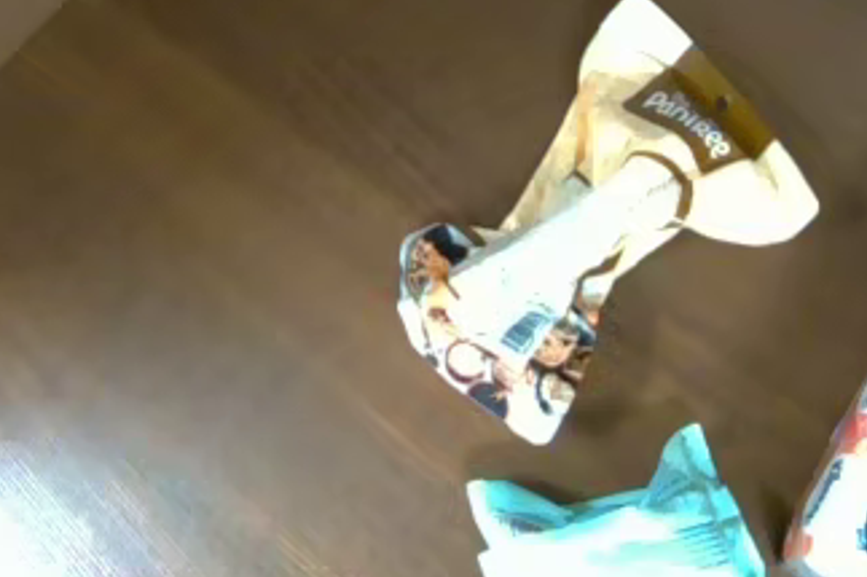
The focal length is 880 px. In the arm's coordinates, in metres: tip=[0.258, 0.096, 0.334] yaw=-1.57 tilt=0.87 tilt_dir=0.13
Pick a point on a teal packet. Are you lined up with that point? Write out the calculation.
Teal packet: at (575, 556)
Where the gripper would land if lowered vertically: (556, 552)
Error right in the picture ≈ 0.008 m
Error up in the picture ≈ -0.002 m
Picture right, in the arm's axes = (cos(yaw), sin(yaw)) = (cos(-1.57), sin(-1.57)) = (0.001, -1.000)
Picture up, in the arm's axes = (-sin(yaw), cos(yaw)) = (1.000, 0.001)
Move = error right · picture right + error up · picture up = 0.008 · (0.001, -1.000) + (-0.002) · (1.000, 0.001) = (-0.002, -0.008) m
New position = tip + move = (0.258, 0.096) + (-0.002, -0.008) = (0.256, 0.088) m
Length of the move = √((-0.002)² + (-0.008)²) = 0.008 m
Lined up (within 0.02 m)? 0.008 < 0.02, so yes
